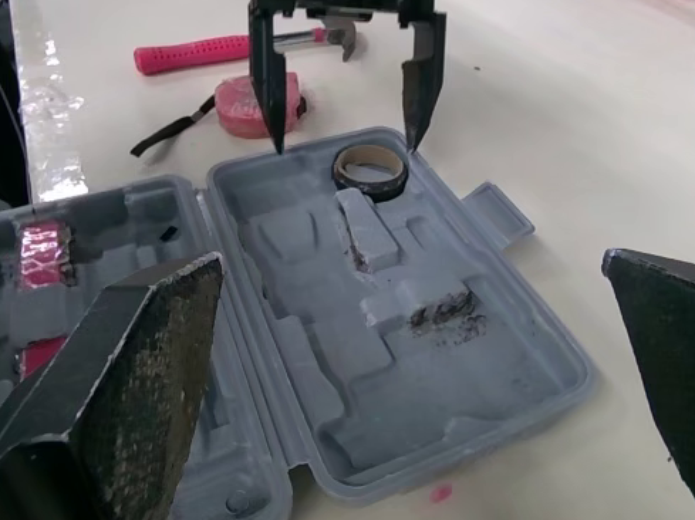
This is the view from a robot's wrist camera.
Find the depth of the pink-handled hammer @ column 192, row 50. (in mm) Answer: Roughly 423 mm
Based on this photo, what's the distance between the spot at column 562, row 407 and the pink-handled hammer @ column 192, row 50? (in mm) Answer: Roughly 367 mm
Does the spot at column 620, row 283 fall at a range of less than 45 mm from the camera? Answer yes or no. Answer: No
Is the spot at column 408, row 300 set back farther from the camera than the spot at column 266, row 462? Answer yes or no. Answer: Yes
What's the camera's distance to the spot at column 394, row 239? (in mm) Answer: Roughly 282 mm
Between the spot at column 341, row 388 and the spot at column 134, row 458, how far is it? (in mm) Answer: Roughly 164 mm
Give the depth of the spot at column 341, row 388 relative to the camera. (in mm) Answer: Roughly 226 mm
